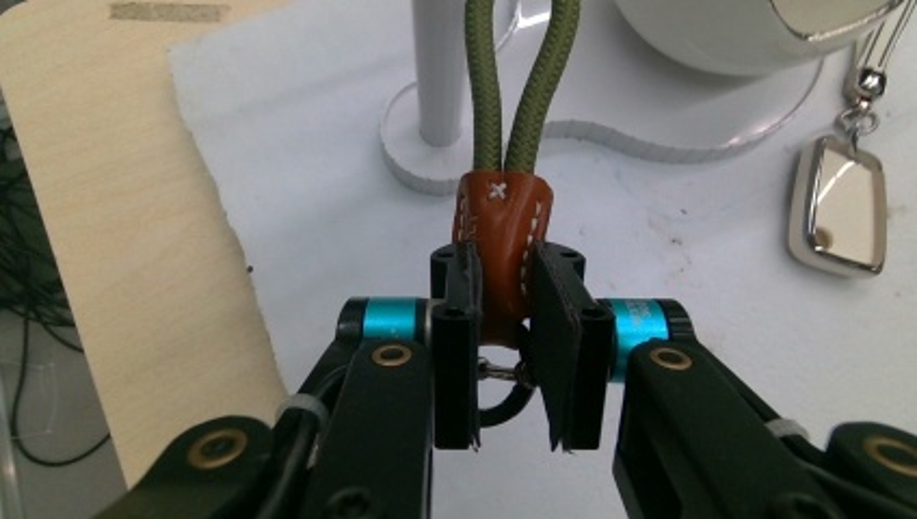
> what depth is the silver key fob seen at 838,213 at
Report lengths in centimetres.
Close to 22.2 cm.
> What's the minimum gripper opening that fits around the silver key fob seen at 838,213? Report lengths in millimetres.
About 44 mm across.
